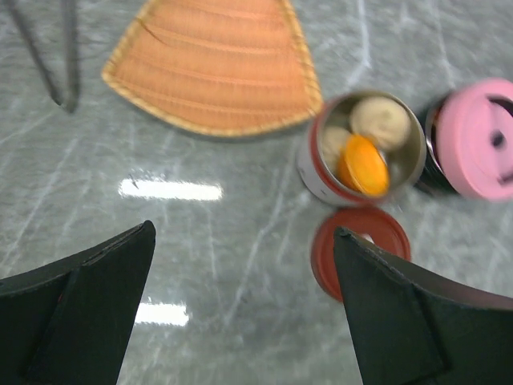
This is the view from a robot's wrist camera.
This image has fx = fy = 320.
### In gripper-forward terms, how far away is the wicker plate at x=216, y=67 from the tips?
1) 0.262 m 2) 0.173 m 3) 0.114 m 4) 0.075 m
1

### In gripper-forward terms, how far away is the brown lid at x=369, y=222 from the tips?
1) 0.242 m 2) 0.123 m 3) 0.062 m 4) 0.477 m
2

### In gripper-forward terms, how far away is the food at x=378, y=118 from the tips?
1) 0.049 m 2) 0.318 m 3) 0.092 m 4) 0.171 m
4

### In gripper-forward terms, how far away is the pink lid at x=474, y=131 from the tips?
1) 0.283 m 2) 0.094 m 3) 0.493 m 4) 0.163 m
4

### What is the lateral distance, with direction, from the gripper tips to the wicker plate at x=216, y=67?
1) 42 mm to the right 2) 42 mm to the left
2

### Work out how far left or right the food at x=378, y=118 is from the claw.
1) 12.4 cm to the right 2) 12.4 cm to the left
1

